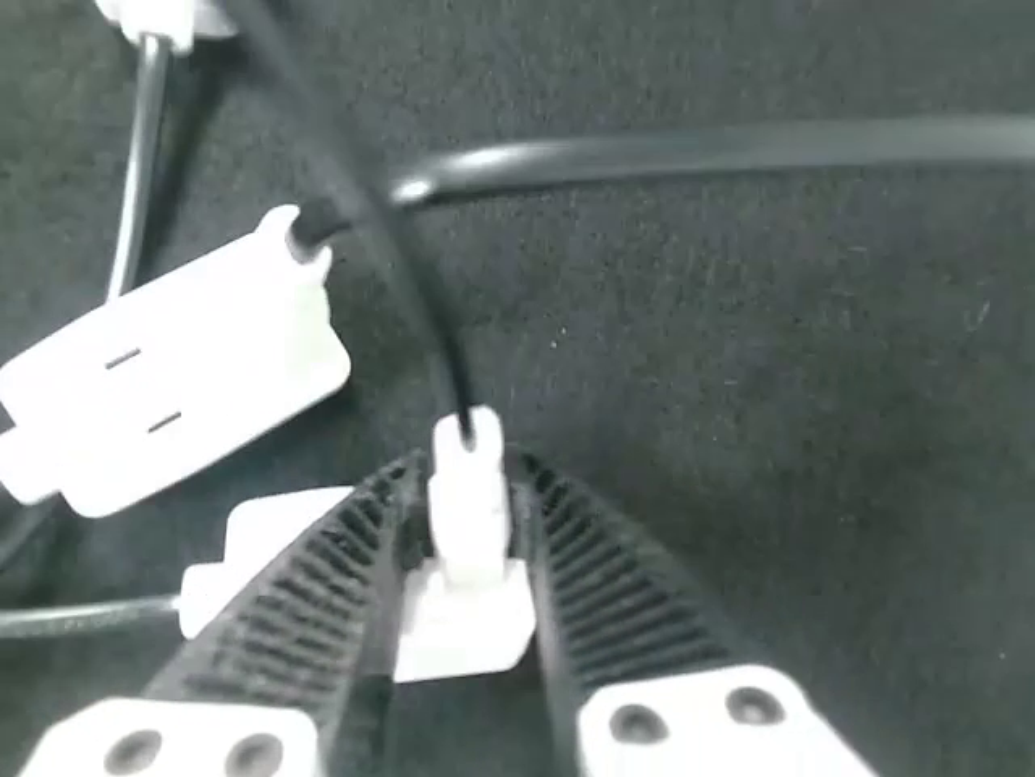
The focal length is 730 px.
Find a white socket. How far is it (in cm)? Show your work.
Location: (180, 379)
Edge pixels: (126, 295), (217, 459)
Apparent size = sqrt((217 - 126)^2 + (459 - 295)^2) = 188 px
True size: about 3.0 cm
Depth = focal length * true size / apparent size = 730 * 3.0 / 188 = 11.6 cm
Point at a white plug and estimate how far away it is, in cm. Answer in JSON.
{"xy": [469, 528], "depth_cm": 11.5}
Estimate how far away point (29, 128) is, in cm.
13.9
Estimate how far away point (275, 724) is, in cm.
7.3
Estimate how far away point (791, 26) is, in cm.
16.8
